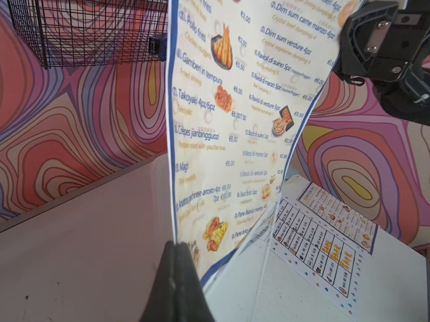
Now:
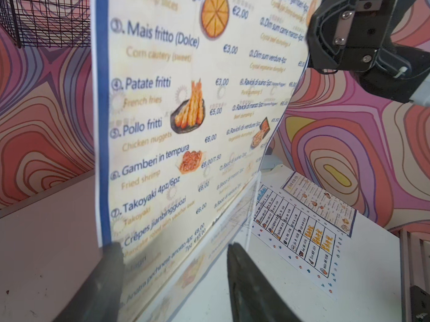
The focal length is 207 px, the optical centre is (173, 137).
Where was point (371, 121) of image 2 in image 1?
[395, 132]
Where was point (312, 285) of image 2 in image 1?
[331, 305]
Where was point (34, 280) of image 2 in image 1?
[51, 287]
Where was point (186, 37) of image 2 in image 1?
moved
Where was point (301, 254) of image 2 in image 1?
[318, 270]
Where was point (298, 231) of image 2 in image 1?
[315, 245]
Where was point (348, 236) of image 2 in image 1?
[369, 253]
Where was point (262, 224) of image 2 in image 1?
[277, 237]
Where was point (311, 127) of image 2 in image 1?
[329, 137]
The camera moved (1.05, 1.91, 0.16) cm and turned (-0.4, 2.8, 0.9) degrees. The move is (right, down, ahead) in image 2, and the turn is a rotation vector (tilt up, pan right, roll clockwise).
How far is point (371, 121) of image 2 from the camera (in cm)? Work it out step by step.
Same point in image 1: (395, 132)
Lens distortion: small
Without the rotation = (395, 132) rotated by (0.4, -2.8, -0.9) degrees = (374, 128)
Parallax in y = 128 - 121 = 7 px, too small to triangulate
Estimated depth ≈ 61.9 cm
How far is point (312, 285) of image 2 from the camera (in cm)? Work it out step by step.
Same point in image 1: (331, 305)
Lens distortion: small, but non-square pixels can throw off triangulation
Estimated depth ≈ 45.4 cm
